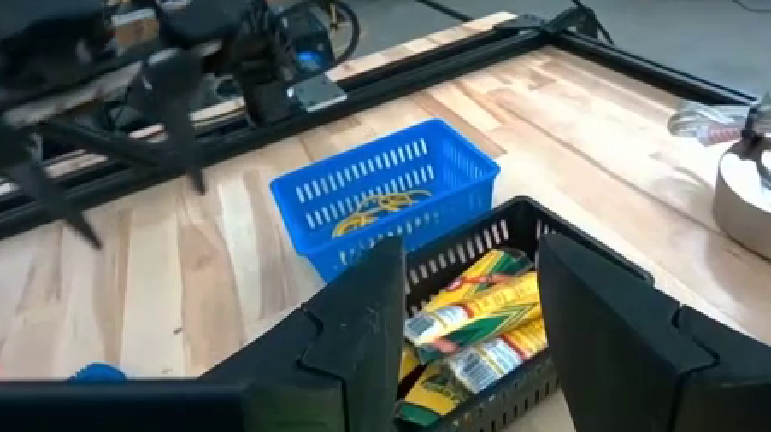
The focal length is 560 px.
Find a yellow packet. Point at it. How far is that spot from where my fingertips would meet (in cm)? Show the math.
Where the fingertips would meet: pixel (482, 268), depth ≈ 10.9 cm
Yellow packet: pixel (438, 395), depth ≈ 29.1 cm
Forward = object depth − fingertip depth = 29.1 − 10.9 = 18.2 cm
Right of the fingertips ≈ -0.5 cm
Down from the fingertips ≈ 9.8 cm
Straight-line distance = √(forward² + right² + down²) = √(18.2² + (-0.5)² + 9.8²) = 20.7 cm
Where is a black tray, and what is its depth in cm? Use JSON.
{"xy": [513, 226], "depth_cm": 36.7}
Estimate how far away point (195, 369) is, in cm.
36.7
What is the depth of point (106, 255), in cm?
50.7
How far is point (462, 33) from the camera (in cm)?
81.6
